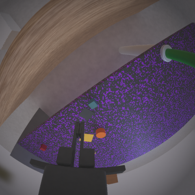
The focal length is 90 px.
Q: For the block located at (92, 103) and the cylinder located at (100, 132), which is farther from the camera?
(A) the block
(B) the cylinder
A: (B)
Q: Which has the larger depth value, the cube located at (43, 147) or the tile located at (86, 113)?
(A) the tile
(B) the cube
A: (B)
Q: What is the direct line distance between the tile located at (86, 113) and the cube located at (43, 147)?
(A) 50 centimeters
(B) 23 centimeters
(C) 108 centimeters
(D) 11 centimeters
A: (A)
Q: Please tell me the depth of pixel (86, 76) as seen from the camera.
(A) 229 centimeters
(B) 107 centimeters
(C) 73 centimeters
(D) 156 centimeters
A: (B)
